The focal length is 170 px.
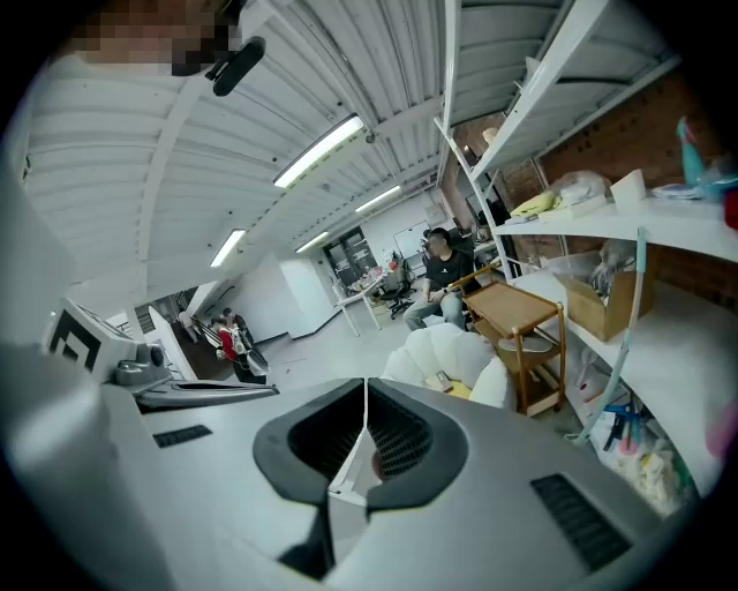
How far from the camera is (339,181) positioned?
3.129m

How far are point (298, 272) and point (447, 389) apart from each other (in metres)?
5.207

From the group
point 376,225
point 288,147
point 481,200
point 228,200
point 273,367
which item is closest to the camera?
point 481,200

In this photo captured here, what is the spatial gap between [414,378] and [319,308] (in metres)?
4.804

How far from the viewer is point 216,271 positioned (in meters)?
3.776

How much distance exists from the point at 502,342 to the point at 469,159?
131.2 centimetres

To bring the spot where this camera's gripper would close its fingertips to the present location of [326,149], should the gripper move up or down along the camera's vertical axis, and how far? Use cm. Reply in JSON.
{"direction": "up", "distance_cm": 162.6}

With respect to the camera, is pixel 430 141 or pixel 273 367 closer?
pixel 430 141

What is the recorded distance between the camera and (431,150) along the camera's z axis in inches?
122.27

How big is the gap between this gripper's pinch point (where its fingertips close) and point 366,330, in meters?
3.432

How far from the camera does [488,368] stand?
2.510 ft

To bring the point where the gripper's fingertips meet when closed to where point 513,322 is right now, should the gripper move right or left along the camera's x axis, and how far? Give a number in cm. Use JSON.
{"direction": "right", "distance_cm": 66.8}

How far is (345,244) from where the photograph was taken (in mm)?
5252

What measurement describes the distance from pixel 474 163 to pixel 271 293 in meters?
5.618

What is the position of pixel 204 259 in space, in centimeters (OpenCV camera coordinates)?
(-344.2, -75.5, 296.7)

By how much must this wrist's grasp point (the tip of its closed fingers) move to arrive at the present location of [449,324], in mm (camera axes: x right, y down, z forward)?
(570, 152, 981)

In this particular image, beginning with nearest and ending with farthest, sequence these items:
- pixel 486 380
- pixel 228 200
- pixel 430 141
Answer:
pixel 486 380 < pixel 228 200 < pixel 430 141

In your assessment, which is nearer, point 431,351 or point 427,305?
point 431,351

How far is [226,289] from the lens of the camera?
5285 mm

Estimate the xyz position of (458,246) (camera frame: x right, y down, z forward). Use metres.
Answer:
(0.992, -0.503, 1.685)

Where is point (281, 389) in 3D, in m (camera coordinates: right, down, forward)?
(-1.312, 1.522, 2.443)

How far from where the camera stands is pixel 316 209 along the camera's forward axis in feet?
12.704

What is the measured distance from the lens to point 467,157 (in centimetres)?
101.9

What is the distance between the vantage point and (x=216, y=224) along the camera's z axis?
226.6 cm

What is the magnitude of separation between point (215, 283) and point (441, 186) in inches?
287.34

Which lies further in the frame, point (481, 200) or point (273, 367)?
point (273, 367)

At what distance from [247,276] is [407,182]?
5754 mm
